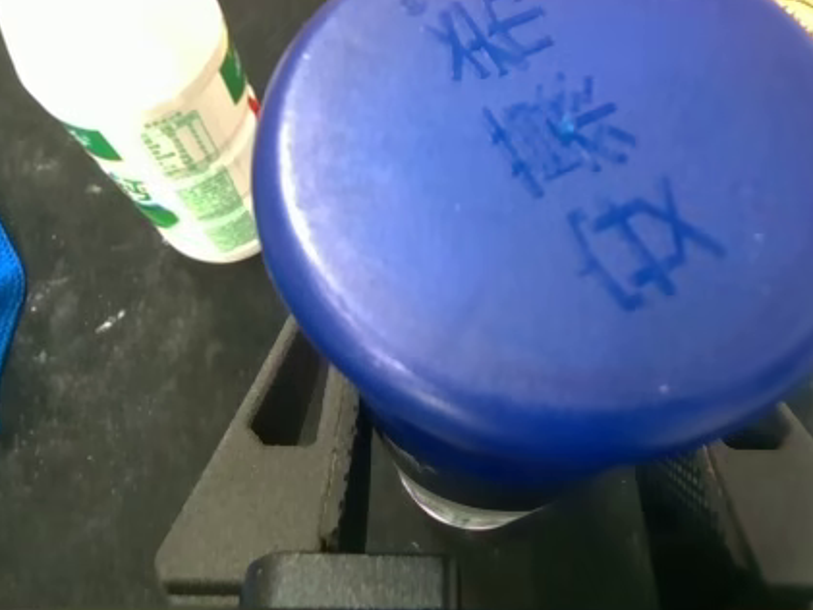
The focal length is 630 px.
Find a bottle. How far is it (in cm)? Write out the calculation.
Pixel: (126, 60)
Edge pixels: (52, 113), (226, 33)
Apparent size = √((226 - 52)² + (113 - 33)²) = 192 px
Actual size ≈ 4.5 cm
Depth = focal length · actual size / apparent size = 630 · 4.5 / 192 = 14.8 cm
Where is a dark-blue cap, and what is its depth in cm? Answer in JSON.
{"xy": [568, 188], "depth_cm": 5.9}
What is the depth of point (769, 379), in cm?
5.4
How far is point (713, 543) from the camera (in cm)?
8.3
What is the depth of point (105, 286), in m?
0.229
